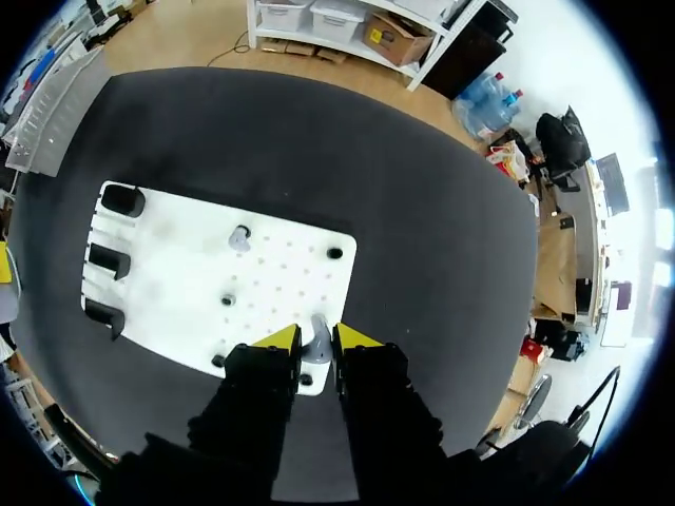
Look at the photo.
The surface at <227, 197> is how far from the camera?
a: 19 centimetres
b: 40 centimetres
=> a
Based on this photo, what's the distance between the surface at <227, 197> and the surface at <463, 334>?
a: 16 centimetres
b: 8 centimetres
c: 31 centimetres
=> c
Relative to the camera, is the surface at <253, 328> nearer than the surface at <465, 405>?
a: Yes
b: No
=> a
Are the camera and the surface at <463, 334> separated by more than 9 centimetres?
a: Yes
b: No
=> a
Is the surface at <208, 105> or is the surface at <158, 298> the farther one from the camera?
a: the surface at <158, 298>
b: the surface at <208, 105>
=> b
